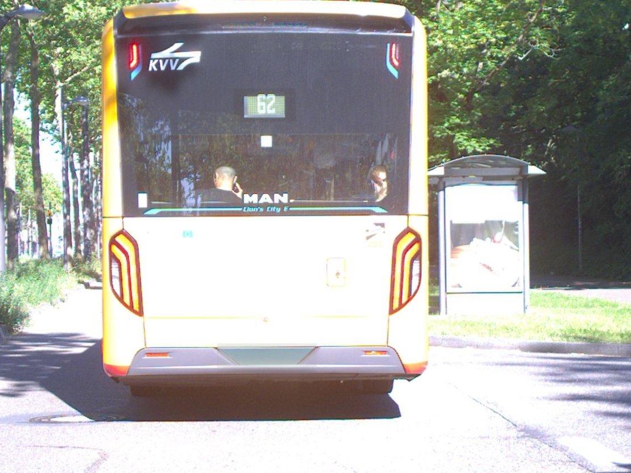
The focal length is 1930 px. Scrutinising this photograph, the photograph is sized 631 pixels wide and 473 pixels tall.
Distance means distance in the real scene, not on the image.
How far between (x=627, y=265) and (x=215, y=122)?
41.8 metres

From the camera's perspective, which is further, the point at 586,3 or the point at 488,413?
the point at 586,3

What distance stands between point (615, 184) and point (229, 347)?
40.3 metres

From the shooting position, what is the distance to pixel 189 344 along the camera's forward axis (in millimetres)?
14352

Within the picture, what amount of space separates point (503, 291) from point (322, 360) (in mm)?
18694

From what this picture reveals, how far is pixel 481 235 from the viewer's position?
32707 millimetres

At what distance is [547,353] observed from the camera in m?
23.7

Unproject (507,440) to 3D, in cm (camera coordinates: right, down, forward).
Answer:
(138, 146, 1394)

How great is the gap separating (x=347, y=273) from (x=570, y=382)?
4.96 m

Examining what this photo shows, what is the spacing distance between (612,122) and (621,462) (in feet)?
136

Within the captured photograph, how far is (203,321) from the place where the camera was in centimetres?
1439

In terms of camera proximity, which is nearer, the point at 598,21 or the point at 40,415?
the point at 40,415

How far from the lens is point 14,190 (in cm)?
3969

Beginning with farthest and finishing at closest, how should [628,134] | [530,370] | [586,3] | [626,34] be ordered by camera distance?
[628,134], [626,34], [586,3], [530,370]

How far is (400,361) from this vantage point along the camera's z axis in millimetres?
14464

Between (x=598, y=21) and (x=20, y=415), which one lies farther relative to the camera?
(x=598, y=21)

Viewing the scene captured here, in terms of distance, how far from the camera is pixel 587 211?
64.1 metres

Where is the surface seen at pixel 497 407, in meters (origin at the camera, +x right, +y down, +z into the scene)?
(1.56, 1.45, 16.52)

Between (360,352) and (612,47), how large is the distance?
35658 millimetres

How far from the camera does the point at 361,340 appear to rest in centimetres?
1441

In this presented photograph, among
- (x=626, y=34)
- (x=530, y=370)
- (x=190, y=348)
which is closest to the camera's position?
(x=190, y=348)

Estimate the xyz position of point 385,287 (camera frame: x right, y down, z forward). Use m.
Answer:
(0.52, 0.38, 14.42)

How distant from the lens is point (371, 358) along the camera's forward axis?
14.4m
